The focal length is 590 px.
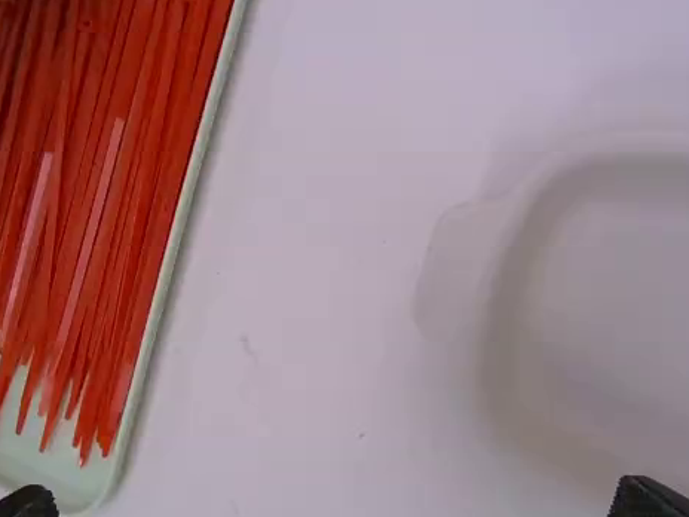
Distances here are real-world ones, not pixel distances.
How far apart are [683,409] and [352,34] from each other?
0.232 m

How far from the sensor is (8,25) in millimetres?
353

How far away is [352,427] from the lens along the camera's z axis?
28.1 cm

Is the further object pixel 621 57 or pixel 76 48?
pixel 76 48

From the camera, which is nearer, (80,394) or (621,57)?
(621,57)

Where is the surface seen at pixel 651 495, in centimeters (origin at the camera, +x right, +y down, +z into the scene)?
(4.4, 3.4, 8.2)

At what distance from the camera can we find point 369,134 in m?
0.294

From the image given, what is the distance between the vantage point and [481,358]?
268 mm

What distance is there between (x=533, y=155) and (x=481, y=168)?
24mm

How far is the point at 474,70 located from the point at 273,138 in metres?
0.105

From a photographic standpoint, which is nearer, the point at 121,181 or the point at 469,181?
the point at 469,181

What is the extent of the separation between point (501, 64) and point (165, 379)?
0.233 m

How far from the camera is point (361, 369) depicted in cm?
28.3

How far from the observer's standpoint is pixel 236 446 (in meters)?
0.296

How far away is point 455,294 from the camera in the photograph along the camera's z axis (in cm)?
23.3

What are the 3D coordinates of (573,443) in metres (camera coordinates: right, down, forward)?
(0.101, 0.082, 0.253)

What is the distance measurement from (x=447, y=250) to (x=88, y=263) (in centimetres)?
20.4

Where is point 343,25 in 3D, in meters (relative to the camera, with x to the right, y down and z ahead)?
(-0.001, -0.117, 0.304)

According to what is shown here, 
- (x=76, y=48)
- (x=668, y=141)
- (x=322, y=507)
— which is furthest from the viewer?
(x=76, y=48)

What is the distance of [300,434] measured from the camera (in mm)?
288

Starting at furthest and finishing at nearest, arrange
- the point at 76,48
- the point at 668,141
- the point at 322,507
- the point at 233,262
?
the point at 76,48 → the point at 233,262 → the point at 322,507 → the point at 668,141

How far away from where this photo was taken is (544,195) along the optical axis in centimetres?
26.8

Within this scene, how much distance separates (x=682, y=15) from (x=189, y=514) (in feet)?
1.100
